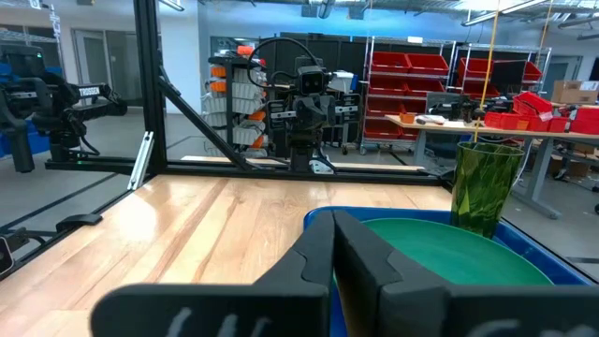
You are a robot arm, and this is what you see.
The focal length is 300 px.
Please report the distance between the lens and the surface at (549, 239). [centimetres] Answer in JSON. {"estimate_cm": 213.9}
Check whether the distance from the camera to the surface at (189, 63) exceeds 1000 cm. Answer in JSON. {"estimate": false}
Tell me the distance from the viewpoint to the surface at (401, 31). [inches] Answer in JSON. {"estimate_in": 180.0}
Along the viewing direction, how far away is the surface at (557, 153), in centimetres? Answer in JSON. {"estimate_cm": 332.7}
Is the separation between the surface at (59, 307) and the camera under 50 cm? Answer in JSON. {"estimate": true}
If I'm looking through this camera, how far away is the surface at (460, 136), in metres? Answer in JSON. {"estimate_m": 2.973}
